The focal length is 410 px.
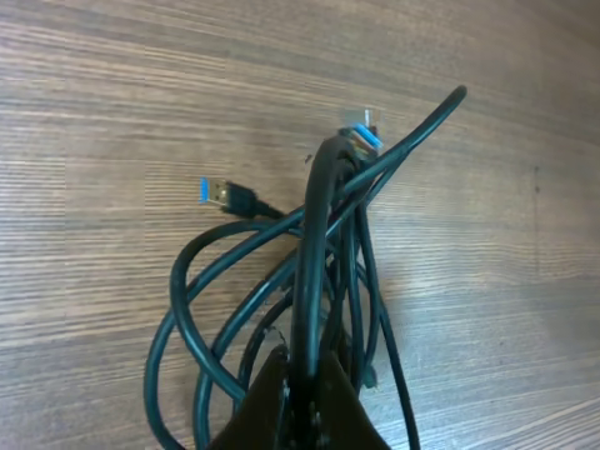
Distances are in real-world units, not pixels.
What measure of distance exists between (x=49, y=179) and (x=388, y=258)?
0.208 meters

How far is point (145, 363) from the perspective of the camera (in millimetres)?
206

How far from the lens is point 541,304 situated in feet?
1.182

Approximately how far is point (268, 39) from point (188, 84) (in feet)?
0.207

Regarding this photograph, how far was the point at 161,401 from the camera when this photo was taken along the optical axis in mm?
208

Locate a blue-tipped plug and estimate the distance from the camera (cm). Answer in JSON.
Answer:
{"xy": [219, 193], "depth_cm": 23.0}

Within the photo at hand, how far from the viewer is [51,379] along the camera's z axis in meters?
0.188

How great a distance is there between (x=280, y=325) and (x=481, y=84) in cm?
27.2

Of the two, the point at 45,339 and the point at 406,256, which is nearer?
the point at 45,339

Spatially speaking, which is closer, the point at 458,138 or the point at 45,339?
the point at 45,339

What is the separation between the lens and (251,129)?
24.5 centimetres

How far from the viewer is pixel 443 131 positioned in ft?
1.055

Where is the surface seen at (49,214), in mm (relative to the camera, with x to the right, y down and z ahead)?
(-119, -5, 193)

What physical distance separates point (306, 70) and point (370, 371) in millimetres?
201

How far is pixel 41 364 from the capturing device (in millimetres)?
186

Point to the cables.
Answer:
[311,238]

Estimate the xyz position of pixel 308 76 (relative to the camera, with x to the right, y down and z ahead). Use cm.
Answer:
(0.5, -9.8, 26.7)

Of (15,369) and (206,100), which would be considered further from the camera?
(206,100)

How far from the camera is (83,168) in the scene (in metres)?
0.202
